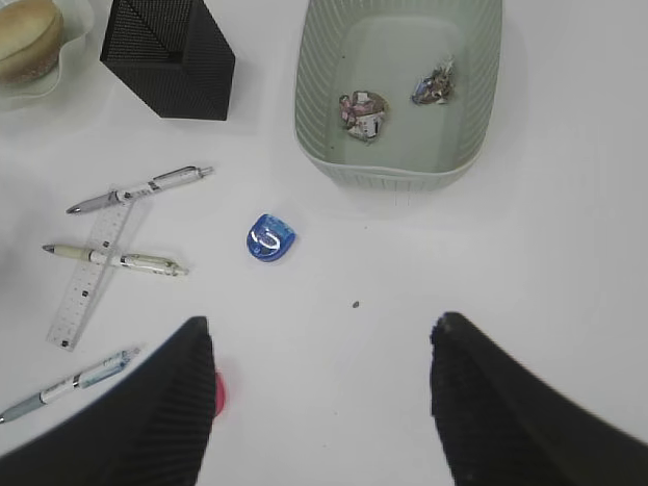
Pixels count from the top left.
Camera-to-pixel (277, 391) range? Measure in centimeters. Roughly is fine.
45 centimetres
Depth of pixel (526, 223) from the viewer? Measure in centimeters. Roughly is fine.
45 centimetres
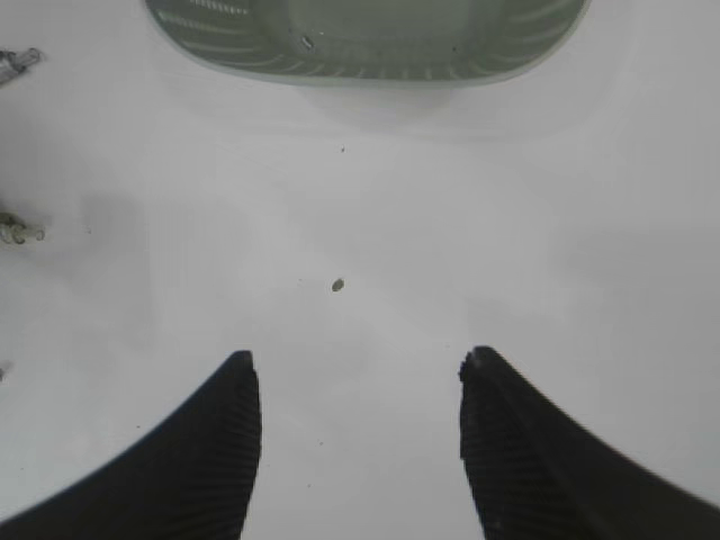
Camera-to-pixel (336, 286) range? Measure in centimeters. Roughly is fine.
29 centimetres
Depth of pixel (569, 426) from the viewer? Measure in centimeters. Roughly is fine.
9 centimetres
